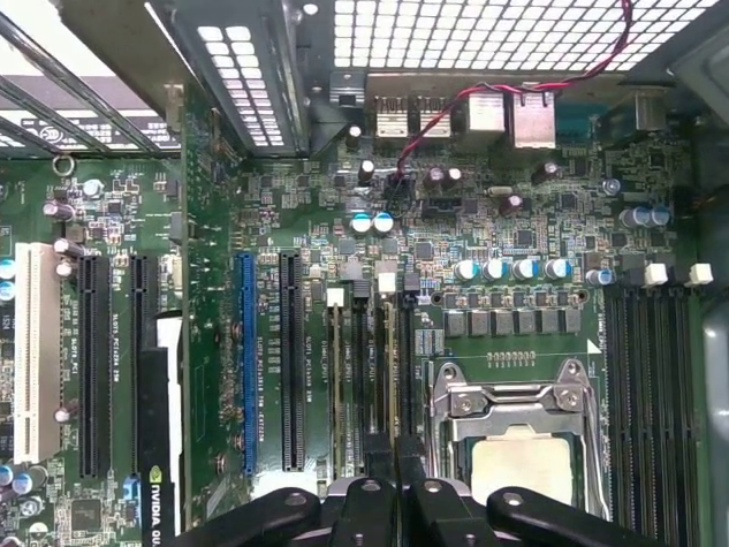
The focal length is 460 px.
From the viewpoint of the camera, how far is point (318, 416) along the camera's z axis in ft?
0.636

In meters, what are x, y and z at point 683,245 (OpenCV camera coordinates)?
(0.148, -0.013, 0.210)

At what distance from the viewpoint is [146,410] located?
124mm

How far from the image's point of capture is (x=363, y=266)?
19.9 centimetres

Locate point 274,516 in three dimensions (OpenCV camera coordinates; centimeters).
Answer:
(-1.7, 4.7, 8.6)

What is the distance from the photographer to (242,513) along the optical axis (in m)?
0.088

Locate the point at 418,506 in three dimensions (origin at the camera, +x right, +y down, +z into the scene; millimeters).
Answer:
(11, 49, 95)

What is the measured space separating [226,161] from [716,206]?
20.8 cm

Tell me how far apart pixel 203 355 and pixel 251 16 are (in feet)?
0.299

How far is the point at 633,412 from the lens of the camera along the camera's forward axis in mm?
202

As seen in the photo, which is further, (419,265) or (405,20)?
(419,265)

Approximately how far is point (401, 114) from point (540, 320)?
0.347ft

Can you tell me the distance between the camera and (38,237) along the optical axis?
0.625 ft

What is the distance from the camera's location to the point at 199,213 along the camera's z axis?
13.5 centimetres

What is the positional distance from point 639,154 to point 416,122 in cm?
10.8

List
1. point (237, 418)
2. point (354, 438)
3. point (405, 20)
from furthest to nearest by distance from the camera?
1. point (354, 438)
2. point (237, 418)
3. point (405, 20)

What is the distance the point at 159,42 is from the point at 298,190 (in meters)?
0.095

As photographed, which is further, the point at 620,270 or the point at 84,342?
the point at 620,270

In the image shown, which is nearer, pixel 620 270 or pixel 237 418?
pixel 237 418

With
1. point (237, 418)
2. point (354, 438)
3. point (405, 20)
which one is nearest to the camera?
point (405, 20)

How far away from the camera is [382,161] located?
0.660ft

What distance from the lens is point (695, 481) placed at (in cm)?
20.1

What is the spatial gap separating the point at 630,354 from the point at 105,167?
9.63 inches
